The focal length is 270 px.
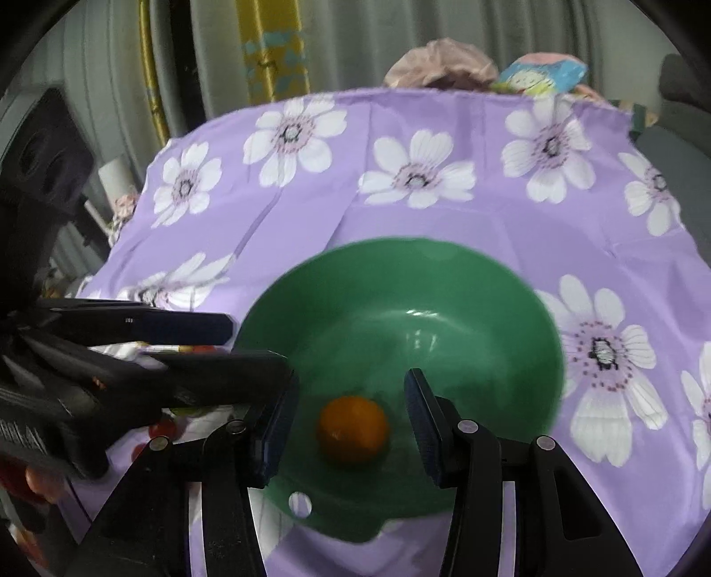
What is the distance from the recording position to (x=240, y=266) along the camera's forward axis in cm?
36.5

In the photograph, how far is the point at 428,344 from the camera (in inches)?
9.14

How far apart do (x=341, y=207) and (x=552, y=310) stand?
1.200 feet

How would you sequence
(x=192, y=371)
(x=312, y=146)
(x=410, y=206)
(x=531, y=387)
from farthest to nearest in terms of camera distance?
(x=312, y=146) → (x=410, y=206) → (x=531, y=387) → (x=192, y=371)

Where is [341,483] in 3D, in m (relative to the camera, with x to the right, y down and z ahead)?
(-0.008, 0.110, 0.143)

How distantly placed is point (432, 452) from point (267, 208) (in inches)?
20.66

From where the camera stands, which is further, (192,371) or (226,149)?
(226,149)

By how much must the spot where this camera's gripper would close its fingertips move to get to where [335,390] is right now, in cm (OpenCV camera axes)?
(-1.6, 3.2, 8.1)

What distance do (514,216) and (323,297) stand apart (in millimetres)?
384

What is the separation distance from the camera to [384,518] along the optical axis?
85mm

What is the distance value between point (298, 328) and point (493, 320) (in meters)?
0.161

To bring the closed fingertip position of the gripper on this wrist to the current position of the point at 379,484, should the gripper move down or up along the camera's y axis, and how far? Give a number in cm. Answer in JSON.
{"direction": "down", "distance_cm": 7.7}

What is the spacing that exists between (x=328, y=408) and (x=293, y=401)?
7.0 centimetres

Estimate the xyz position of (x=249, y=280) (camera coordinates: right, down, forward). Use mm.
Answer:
(-127, -29, 316)

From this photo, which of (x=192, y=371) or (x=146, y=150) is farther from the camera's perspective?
(x=146, y=150)

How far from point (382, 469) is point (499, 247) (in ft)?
1.045

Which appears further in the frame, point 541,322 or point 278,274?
point 278,274

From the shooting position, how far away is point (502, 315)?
0.190 meters

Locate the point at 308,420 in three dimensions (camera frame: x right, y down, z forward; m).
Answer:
(-0.034, 0.086, 0.186)

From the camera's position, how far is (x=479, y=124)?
1.436ft

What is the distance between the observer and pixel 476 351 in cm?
21.2

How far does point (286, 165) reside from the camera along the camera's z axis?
1.780 ft

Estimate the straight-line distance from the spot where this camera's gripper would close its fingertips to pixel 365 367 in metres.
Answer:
0.098

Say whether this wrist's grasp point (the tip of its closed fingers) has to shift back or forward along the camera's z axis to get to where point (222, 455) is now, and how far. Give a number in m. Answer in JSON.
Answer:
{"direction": "back", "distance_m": 0.068}

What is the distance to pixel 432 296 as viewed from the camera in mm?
239

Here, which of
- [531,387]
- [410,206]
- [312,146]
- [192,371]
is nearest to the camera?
[192,371]

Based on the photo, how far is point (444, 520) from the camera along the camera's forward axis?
0.420 ft
